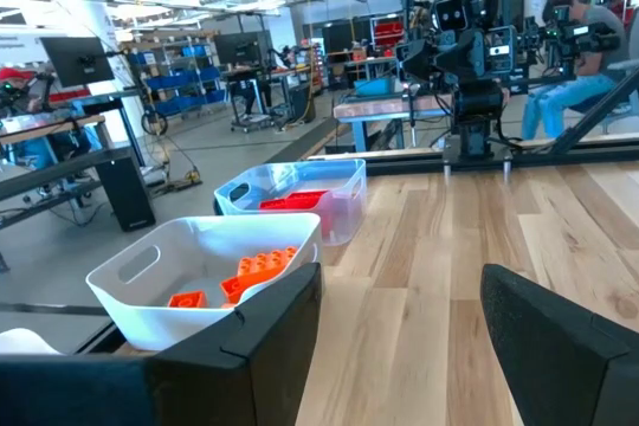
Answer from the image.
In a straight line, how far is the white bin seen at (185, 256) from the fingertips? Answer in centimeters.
It measures 42.1 cm.
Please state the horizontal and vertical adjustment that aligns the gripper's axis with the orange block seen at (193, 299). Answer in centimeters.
To line the gripper up with the orange block seen at (193, 299) in its own frame, it should move 19.9 cm to the left and 16.2 cm down.
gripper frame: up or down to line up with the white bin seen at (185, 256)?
In the gripper's frame, pointing straight at the white bin seen at (185, 256) requires the gripper to move down.
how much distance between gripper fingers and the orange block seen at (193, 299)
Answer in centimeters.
The orange block seen at (193, 299) is 35.7 cm away.
